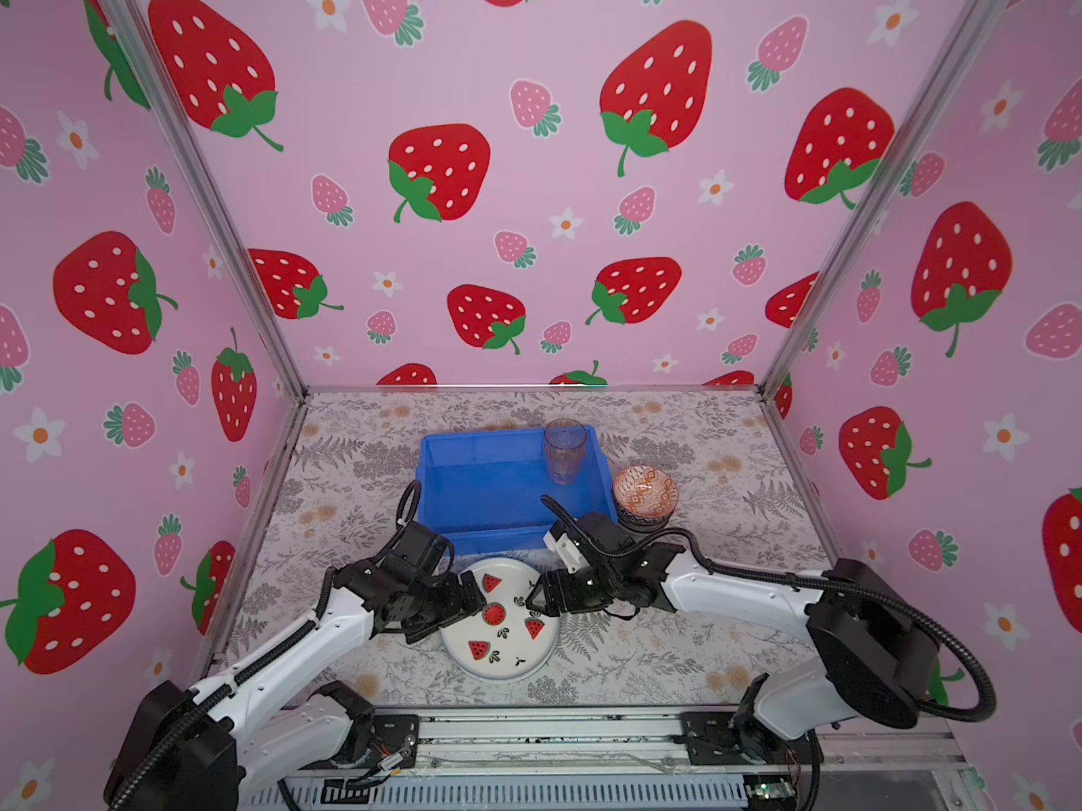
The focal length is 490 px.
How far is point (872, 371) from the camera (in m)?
0.92
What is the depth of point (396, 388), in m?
1.28
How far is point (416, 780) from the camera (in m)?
0.73
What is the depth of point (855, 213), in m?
0.93
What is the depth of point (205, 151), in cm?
84.2
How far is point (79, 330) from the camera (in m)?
0.64
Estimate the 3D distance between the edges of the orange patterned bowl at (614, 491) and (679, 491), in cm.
11.9
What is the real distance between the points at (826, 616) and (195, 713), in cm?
55.7
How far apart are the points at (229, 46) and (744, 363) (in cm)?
118.4
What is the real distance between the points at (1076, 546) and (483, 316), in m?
1.00
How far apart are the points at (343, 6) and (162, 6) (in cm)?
25.6
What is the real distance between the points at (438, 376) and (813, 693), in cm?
98.6
